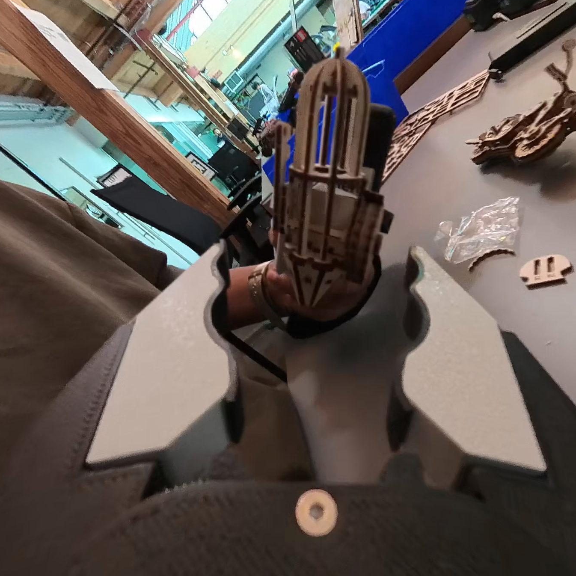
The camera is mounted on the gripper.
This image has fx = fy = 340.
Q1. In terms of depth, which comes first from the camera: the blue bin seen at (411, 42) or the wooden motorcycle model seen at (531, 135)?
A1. wooden motorcycle model

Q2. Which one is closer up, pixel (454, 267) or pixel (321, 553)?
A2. pixel (321, 553)

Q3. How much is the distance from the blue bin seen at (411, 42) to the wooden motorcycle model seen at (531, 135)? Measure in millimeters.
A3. 692

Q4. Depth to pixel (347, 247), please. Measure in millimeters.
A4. 150

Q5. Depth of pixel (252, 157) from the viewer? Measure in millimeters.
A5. 4929

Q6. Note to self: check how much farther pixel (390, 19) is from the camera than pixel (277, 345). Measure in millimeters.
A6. 187

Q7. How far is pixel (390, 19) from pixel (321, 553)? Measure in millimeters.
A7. 957

